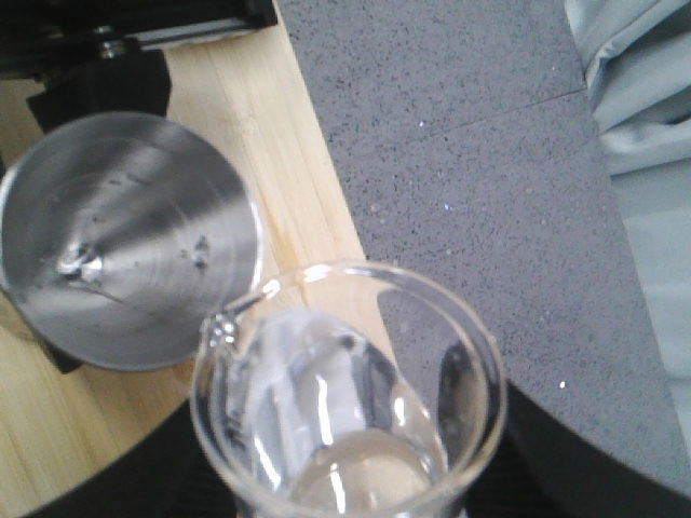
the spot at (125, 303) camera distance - 5 inches
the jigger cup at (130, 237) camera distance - 5 inches
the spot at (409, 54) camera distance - 14 inches
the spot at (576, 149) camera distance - 18 inches
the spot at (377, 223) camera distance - 13 inches
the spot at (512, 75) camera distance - 17 inches
